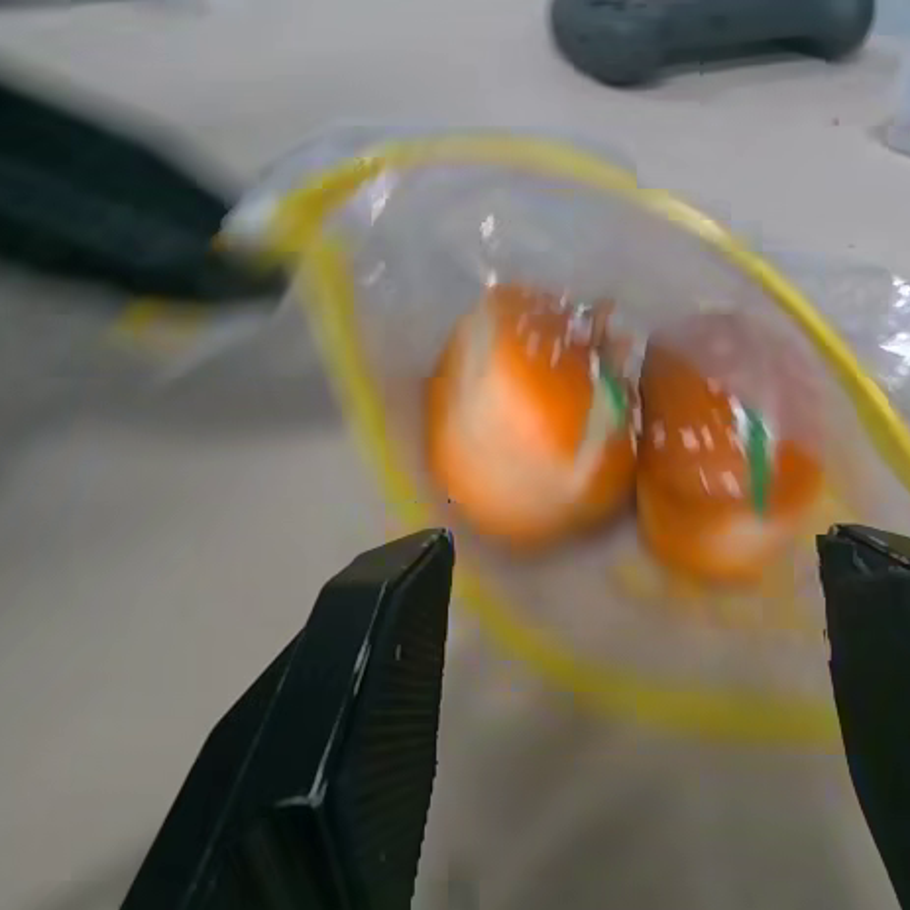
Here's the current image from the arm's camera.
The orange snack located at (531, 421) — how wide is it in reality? About 4.5 cm, judging by the image.
